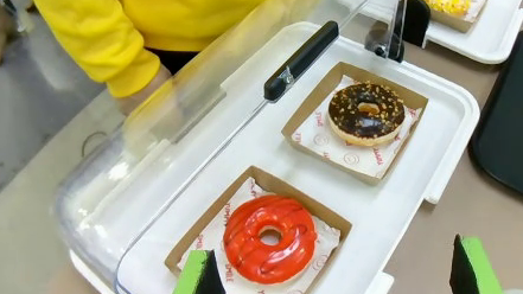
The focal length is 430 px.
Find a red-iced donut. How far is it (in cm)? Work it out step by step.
Location: (261, 262)
Opposite edges: (225, 250), (313, 228)
Apparent size = √((313 - 225)² + (250 - 228)²) = 91 px
Actual size ≈ 8.9 cm
Distance from the camera = focal length · actual size / apparent size = 430 · 8.9 / 91 = 42.1 cm
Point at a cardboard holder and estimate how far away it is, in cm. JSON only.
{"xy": [414, 100], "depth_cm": 53.9}
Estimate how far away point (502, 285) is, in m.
0.402
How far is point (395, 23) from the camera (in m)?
0.526
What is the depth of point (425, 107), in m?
0.534
